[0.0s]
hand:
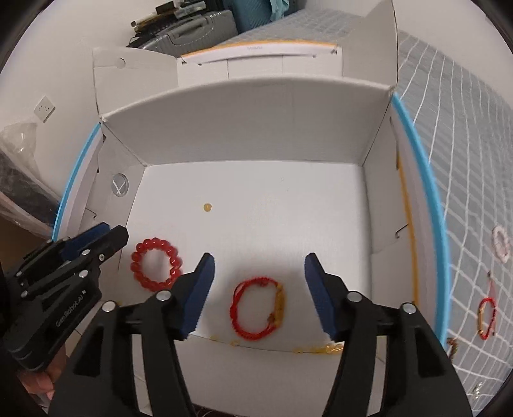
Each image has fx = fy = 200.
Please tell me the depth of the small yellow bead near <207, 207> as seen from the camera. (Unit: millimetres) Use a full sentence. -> The depth of the small yellow bead near <207, 207> is 233 millimetres.
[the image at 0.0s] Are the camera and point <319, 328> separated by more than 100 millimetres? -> Yes.
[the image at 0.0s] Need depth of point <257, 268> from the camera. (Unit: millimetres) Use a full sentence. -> In camera coordinates, point <257, 268> has a depth of 197 millimetres.
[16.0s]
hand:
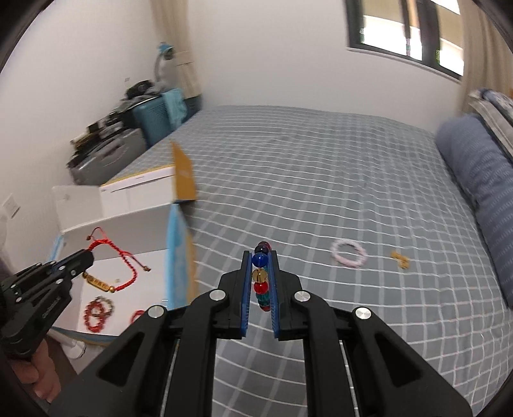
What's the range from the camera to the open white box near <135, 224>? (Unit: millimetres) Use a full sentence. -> Looking through the camera, the open white box near <135, 224> is about 334 millimetres away.
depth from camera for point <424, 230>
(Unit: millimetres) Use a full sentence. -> The image puts point <424, 230> at a depth of 382 millimetres.
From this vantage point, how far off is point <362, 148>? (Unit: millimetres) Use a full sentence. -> By my estimate, point <362, 148> is 726 millimetres from the camera.
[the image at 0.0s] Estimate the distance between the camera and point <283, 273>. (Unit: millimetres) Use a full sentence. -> From where the picture was taken, point <283, 273> is about 192 millimetres away.
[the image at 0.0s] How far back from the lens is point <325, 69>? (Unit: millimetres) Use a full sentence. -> The estimated depth of point <325, 69> from the camera is 294 millimetres.
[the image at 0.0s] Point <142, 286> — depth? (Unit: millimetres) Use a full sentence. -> The camera is separated from point <142, 286> by 200 millimetres.
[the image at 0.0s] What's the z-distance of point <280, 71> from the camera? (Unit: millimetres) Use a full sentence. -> Point <280, 71> appears at a camera distance of 311 millimetres.
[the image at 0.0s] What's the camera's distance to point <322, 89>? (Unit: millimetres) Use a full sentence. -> From where the picture was taken, point <322, 89> is about 142 millimetres away.
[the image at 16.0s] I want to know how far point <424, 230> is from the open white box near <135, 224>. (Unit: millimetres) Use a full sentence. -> Going straight from point <424, 230> to the open white box near <135, 224> covers 677 millimetres.
